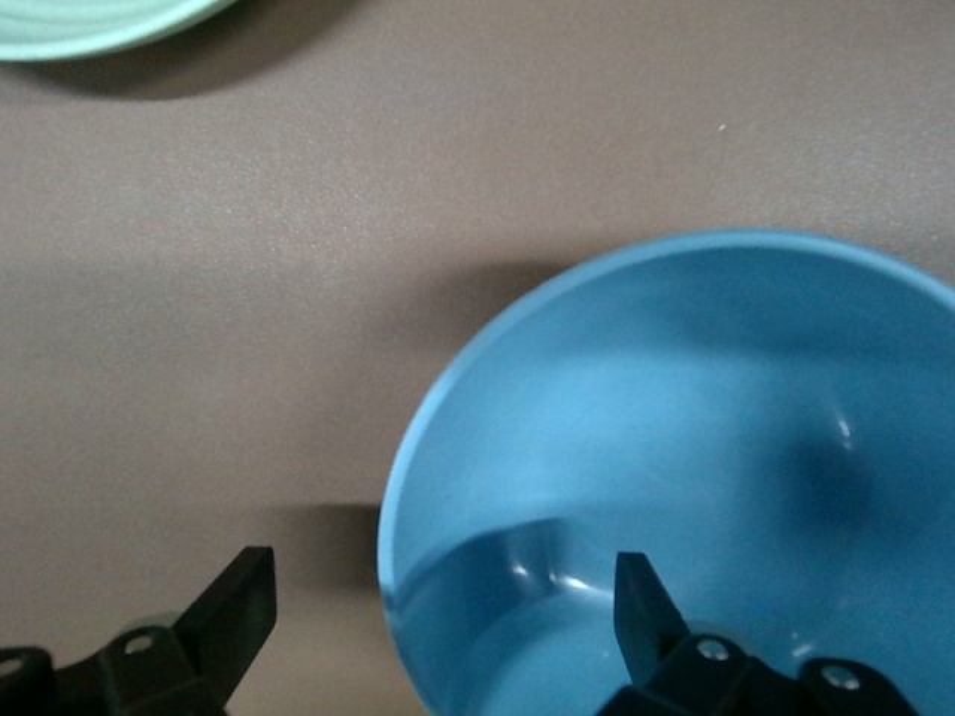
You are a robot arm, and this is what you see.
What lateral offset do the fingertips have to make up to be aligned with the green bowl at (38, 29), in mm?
Left: 98 mm.
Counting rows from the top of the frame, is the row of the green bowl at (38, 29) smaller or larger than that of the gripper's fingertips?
Smaller.
